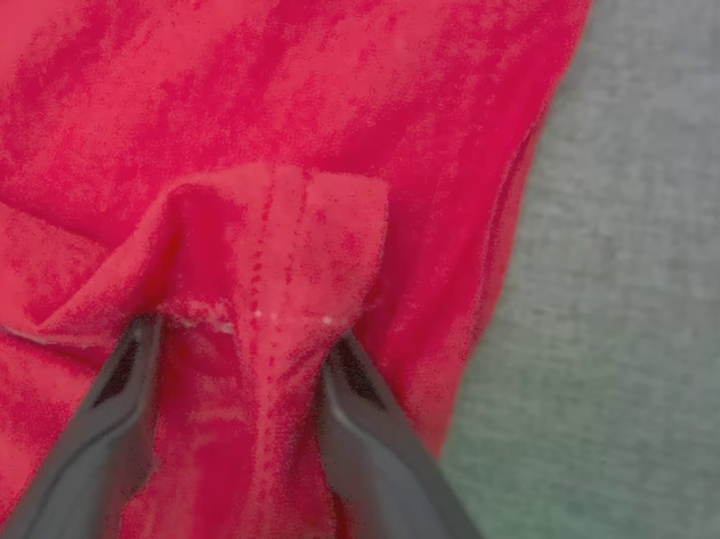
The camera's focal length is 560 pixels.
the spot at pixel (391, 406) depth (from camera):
86 millimetres.
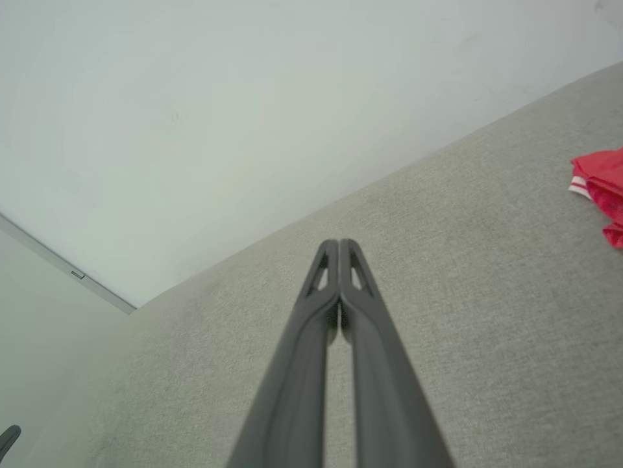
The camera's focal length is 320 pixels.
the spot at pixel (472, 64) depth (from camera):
519 millimetres.
